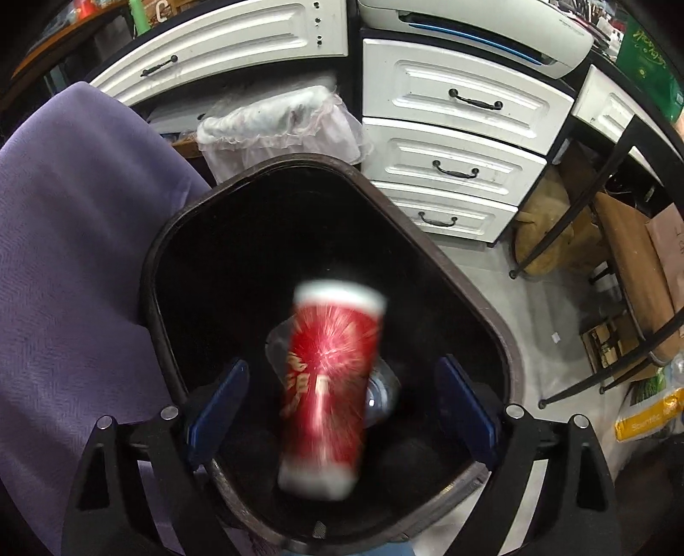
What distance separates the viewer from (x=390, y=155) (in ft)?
1.722

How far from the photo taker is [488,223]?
2.160 feet

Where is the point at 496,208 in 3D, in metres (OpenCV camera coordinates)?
(0.409, -0.211, 0.595)

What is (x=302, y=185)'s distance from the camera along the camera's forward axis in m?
0.245

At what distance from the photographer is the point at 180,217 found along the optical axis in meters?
0.200

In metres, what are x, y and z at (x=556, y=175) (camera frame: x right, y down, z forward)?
(0.734, -0.384, 0.618)

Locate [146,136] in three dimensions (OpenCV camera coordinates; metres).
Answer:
(-0.156, -0.119, 0.138)

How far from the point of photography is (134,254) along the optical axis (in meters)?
0.161

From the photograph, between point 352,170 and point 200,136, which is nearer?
point 352,170

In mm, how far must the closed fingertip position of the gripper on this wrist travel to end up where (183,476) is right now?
97

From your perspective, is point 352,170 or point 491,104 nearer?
point 352,170

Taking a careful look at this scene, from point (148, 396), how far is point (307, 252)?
26.6 centimetres

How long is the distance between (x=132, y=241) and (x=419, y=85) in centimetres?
49.6

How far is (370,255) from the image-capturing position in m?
0.256

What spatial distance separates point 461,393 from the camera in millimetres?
84

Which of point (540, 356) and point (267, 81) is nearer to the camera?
point (267, 81)

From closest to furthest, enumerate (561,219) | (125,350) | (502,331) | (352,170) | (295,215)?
(125,350) → (502,331) → (352,170) → (295,215) → (561,219)

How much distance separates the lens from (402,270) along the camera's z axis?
0.716 ft

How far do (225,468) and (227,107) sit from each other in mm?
687

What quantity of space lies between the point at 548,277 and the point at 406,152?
714mm

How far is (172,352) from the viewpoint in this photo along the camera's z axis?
15.2cm

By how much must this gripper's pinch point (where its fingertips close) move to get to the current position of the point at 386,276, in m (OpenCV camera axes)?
(0.042, -0.045, 0.120)

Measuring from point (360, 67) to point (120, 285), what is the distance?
19.39 inches

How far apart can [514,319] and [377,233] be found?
2.338ft

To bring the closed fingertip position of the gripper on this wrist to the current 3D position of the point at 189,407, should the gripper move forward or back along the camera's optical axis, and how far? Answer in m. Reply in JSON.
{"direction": "back", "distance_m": 0.060}

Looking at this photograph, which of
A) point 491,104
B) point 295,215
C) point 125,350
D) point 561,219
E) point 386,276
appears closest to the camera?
point 125,350

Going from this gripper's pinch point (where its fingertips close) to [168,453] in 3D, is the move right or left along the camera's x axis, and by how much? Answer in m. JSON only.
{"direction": "left", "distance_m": 0.046}
